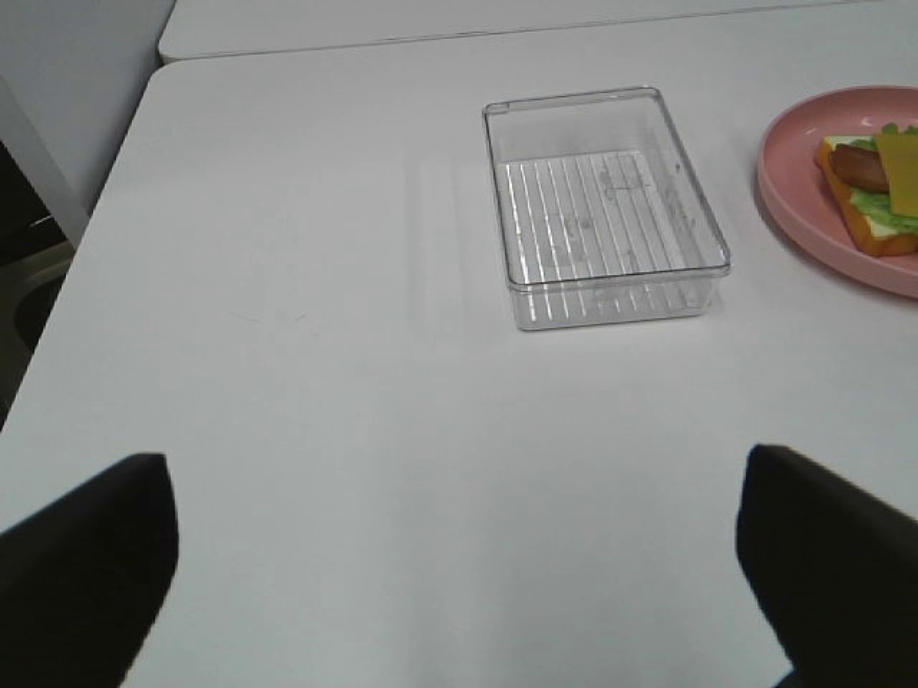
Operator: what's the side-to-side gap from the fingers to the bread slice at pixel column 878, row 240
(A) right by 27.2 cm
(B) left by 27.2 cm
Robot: (A) right by 27.2 cm
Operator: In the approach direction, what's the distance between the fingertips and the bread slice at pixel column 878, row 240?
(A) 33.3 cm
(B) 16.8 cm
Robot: (A) 33.3 cm
